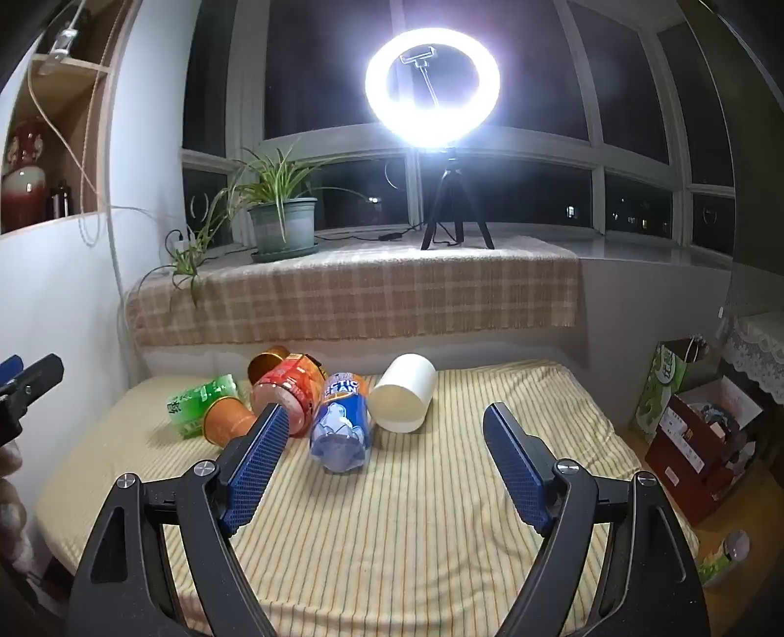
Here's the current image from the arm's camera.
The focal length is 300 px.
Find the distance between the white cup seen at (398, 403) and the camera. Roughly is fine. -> 0.34 metres
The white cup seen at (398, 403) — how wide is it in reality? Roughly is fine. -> 0.07 metres
